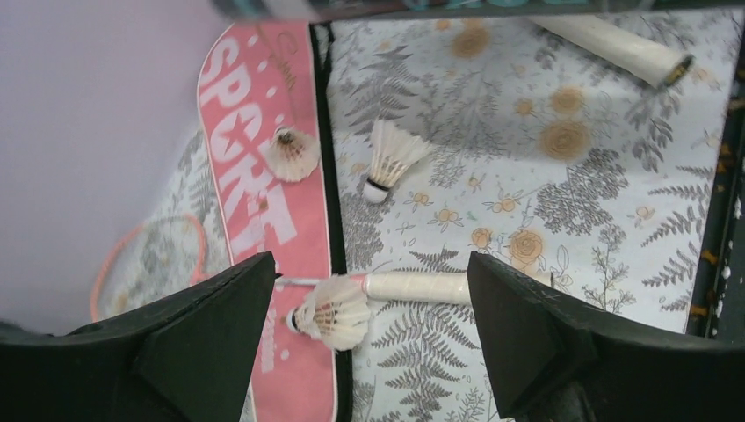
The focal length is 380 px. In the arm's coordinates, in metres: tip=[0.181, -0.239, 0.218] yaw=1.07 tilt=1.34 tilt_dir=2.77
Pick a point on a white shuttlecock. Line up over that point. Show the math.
White shuttlecock: pixel (293, 151)
Spot straight below the gripper: (495, 329)
Offset right in the image ≈ -0.207 m
Offset up in the image ≈ 0.223 m
Image right, in the arm's axes = (cos(yaw), sin(yaw)) = (cos(1.07), sin(1.07)) = (0.480, 0.877)
Image up, in the arm's axes = (-sin(yaw), cos(yaw)) = (-0.877, 0.480)
Move = offset right × image right + offset up × image up = -0.207 × (0.480, 0.877) + 0.223 × (-0.877, 0.480) = (-0.295, -0.074) m
New position = tip + move = (0.181, -0.239) + (-0.295, -0.074) = (-0.114, -0.313) m
Distance to move = √((-0.295)² + (-0.074)²) = 0.304 m
Lined up already (within 0.02 m)? 0.304 ≥ 0.02, so no
